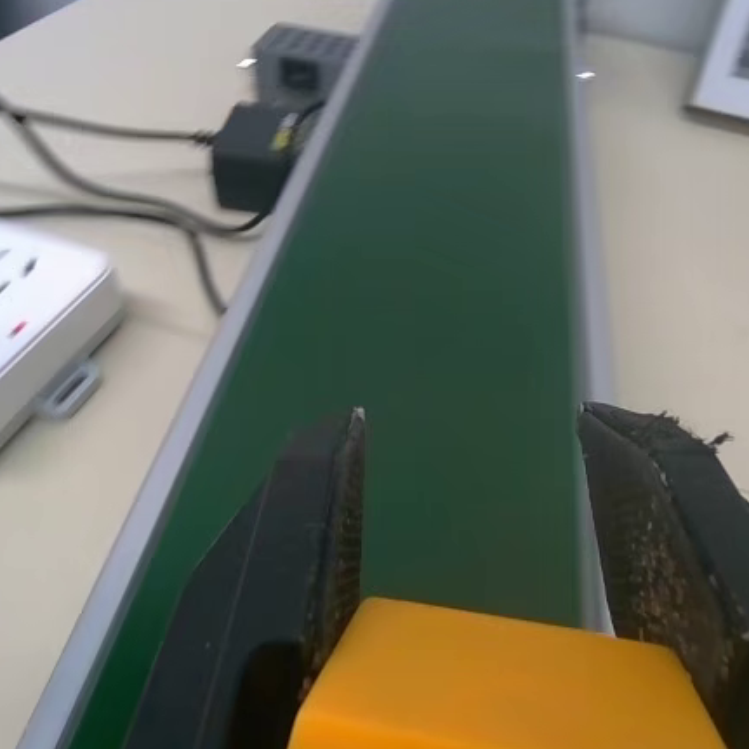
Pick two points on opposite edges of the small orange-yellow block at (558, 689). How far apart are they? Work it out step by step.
Real span ≈ 3.5 cm
Endpoints: (311, 689), (694, 689)
Span in the image = 694 - 311 = 383 px
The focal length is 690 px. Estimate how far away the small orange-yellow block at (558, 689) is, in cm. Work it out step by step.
Distance = focal length × real span / span in the image = 690 × 3.5 / 383 = 6.3 cm
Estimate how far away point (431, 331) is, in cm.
19.5
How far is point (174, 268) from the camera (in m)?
0.298
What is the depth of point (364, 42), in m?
0.325
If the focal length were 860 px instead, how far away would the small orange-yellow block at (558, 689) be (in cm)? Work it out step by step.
Distance = focal length × real span / span in the image = 860 × 3.5 / 383 = 7.9 cm
